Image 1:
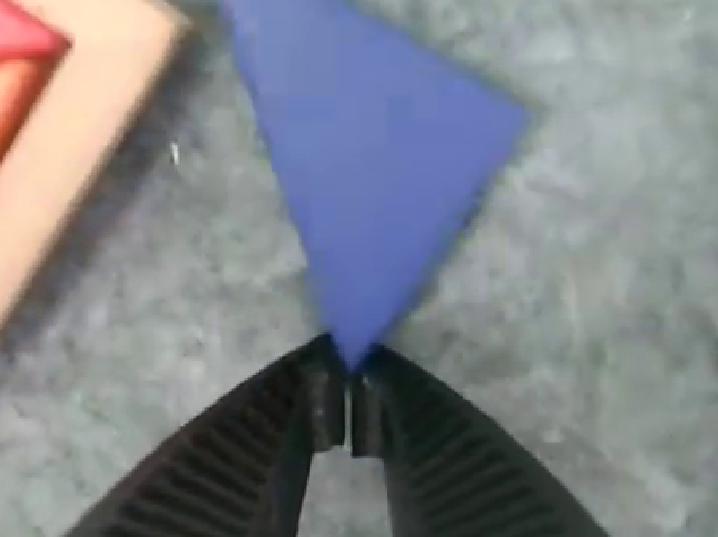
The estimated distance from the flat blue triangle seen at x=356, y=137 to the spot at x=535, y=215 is 1.4 in.
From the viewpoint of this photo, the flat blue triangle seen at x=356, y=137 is 4.1 in away.
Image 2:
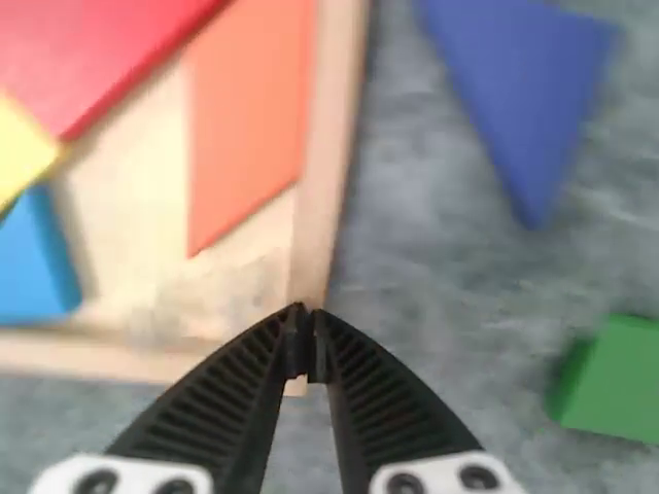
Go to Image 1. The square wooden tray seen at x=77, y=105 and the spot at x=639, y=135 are 3.4 in apart.
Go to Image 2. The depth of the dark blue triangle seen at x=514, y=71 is 4.3 in.
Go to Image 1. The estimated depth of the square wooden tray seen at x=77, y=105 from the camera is 4.1 in.
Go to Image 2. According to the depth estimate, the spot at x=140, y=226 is 5.1 in from the camera.
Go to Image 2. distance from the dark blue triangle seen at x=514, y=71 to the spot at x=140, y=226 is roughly 4.1 in
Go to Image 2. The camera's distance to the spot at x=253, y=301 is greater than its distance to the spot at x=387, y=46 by 1.1 in.
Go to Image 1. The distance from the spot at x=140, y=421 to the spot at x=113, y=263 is 1.2 in.
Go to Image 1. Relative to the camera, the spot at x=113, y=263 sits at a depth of 4.7 in.
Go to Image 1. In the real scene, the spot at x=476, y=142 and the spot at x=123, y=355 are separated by 2.8 in, point to point.
